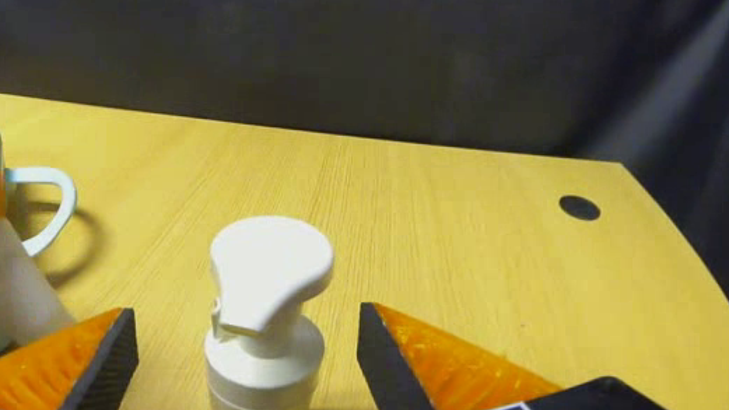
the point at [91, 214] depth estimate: 15.4 inches
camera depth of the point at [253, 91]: 22.3 inches
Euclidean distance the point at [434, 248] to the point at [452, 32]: 12.0 inches
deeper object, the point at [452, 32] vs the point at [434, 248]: the point at [452, 32]
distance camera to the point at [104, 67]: 21.2 inches
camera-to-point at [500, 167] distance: 22.3 inches
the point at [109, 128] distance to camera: 21.3 inches
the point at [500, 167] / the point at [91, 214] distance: 19.3 inches
